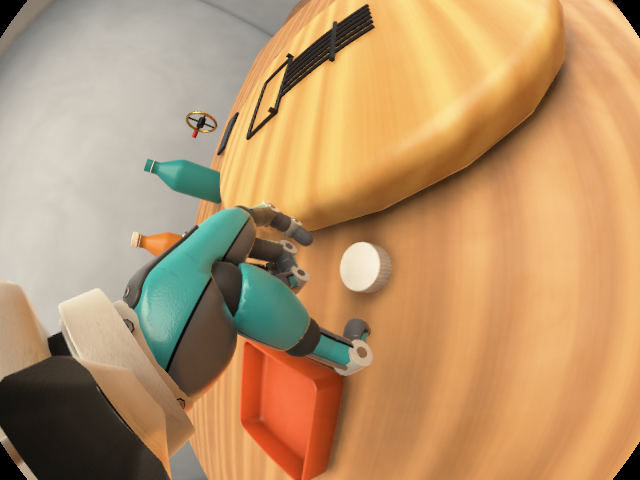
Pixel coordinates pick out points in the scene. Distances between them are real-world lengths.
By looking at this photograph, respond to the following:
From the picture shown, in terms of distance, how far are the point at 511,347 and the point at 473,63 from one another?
0.142 metres

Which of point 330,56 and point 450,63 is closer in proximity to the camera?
point 450,63

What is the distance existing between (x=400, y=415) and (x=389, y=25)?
0.931 feet

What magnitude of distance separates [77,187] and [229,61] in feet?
4.352

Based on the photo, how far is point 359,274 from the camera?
5.48 inches

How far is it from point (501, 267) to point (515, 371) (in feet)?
0.179

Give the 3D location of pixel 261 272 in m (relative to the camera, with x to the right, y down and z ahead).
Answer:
(-0.016, 0.009, 0.061)

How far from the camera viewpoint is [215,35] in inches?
44.32

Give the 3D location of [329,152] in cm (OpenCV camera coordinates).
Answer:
(0.6, -5.6, 13.9)

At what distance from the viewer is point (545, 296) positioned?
68 mm

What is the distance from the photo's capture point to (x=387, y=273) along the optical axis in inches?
5.37

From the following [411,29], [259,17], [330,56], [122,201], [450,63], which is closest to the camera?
[450,63]

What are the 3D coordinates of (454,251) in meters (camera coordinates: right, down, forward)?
(0.075, 0.006, 0.111)

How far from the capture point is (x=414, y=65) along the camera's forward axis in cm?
9.9

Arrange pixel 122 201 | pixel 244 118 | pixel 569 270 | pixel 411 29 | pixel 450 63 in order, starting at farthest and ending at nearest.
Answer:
pixel 122 201, pixel 244 118, pixel 411 29, pixel 450 63, pixel 569 270

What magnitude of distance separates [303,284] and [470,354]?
3.74 inches

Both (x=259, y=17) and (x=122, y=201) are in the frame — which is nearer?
(x=122, y=201)

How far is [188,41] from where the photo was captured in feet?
3.252

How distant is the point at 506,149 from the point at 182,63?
1767mm

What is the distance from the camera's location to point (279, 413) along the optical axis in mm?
180

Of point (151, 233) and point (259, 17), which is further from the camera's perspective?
point (259, 17)

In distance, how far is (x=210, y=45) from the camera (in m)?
1.113

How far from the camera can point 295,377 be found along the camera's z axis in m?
0.176
